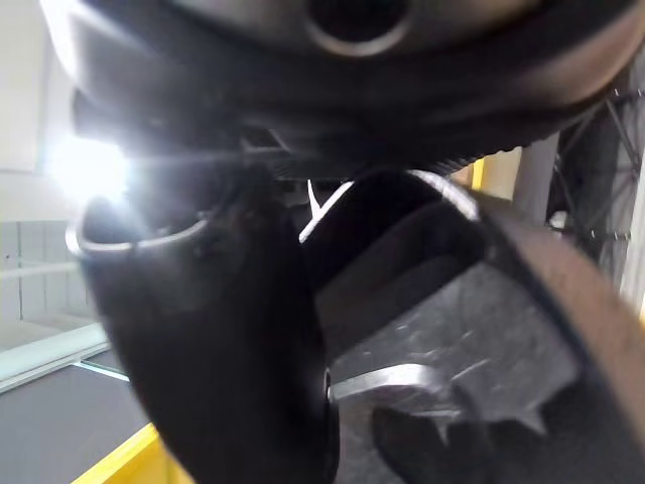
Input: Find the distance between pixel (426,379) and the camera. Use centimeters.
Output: 6.4cm
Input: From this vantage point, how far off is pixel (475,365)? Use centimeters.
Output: 6.1cm
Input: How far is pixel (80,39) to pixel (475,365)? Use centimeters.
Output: 8.3cm
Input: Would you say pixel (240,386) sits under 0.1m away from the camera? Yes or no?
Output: yes
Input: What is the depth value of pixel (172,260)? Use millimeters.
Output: 44mm
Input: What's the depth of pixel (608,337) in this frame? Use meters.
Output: 0.054m
